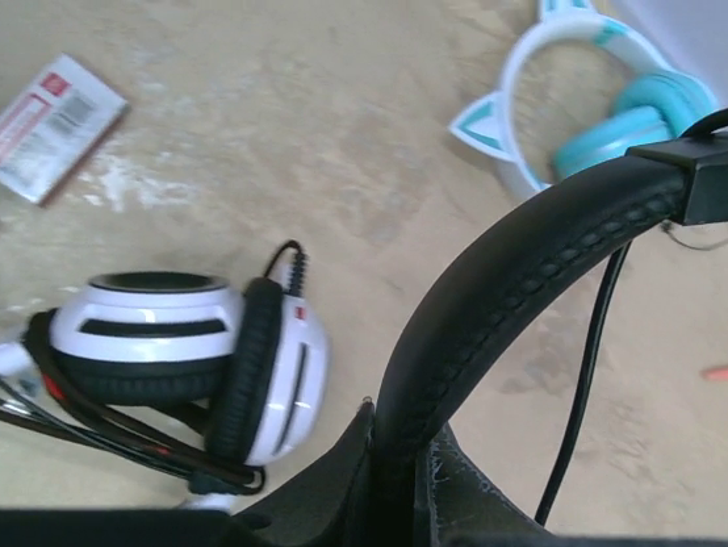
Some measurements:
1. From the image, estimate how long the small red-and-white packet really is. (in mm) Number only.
76
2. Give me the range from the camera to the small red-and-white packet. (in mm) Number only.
296
